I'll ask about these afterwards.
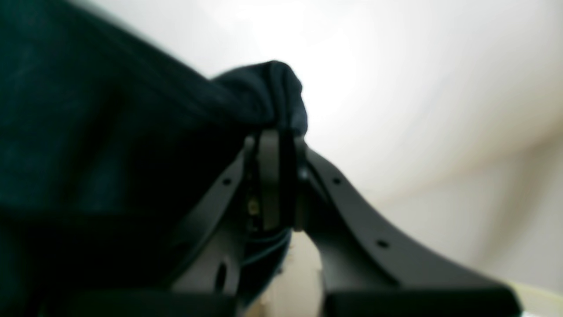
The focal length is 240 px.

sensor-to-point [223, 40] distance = 0.562 meters
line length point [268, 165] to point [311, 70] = 0.592 meters
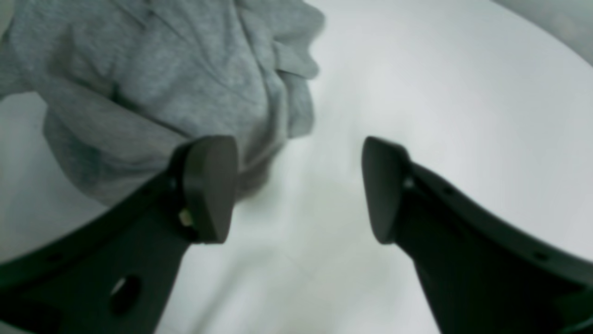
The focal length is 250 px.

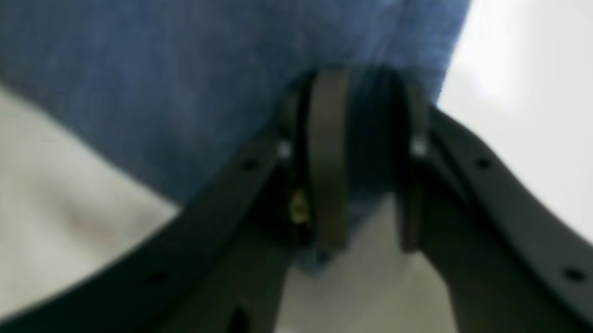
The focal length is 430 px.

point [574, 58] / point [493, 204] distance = 0.070 meters
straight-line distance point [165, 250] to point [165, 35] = 0.092 meters
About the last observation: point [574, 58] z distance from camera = 0.106 meters
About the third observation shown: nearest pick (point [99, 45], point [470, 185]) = Point [470, 185]
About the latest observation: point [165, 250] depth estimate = 0.066 meters
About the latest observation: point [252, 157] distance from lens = 0.088 meters
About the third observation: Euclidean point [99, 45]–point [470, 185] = 0.127 meters
